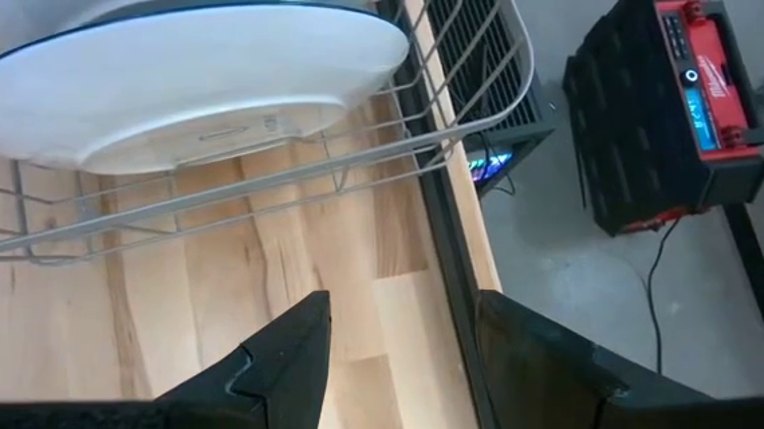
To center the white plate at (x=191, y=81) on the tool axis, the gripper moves 7.8 cm left and 5.4 cm up.
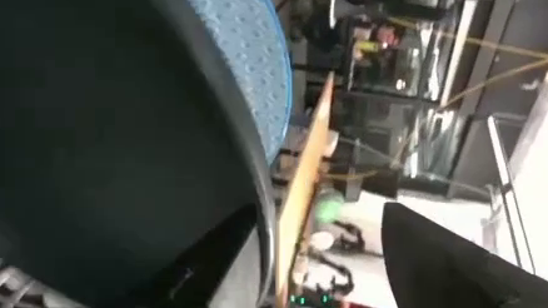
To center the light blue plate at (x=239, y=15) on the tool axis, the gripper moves 3.3 cm left and 4.8 cm up.
